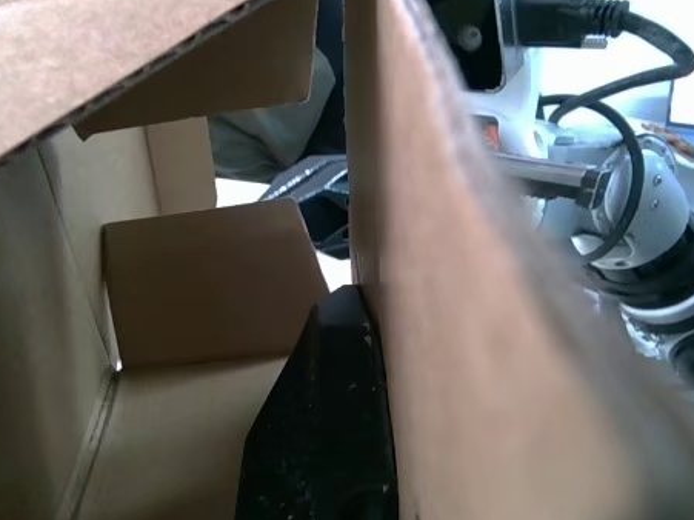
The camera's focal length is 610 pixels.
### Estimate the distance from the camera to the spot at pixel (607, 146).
~11.0 inches

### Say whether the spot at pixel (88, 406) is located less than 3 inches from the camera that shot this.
no

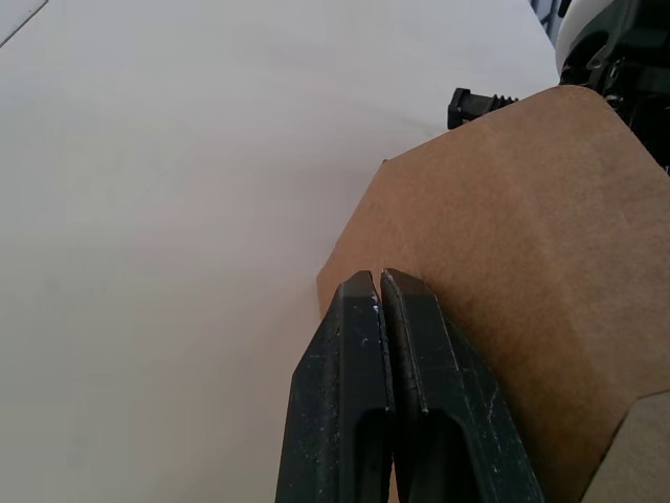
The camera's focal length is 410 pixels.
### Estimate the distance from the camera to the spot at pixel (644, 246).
~2.6 inches

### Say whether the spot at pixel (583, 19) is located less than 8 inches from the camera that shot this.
yes

